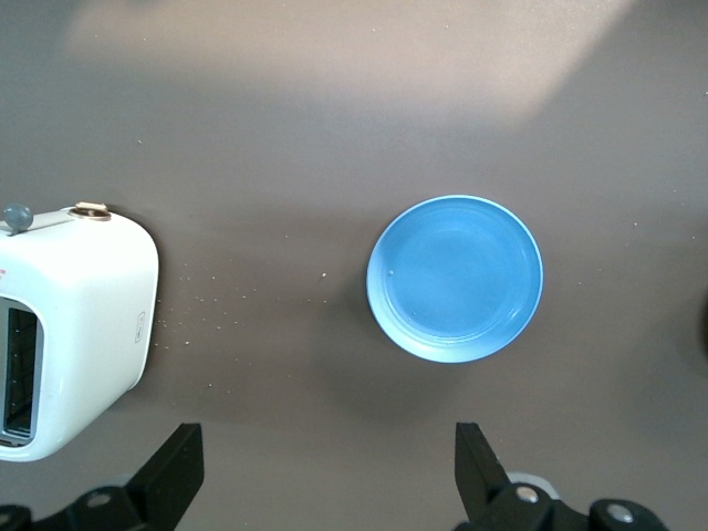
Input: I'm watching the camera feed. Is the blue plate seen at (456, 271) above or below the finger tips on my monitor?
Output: above
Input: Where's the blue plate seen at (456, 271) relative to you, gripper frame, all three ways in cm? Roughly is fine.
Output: 13 to the right, 3 up and 34 forward
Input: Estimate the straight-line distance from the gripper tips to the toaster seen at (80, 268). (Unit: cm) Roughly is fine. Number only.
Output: 32
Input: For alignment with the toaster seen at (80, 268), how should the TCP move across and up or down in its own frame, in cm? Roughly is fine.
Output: 24 to the left and 5 up
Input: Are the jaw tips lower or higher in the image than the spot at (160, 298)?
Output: lower
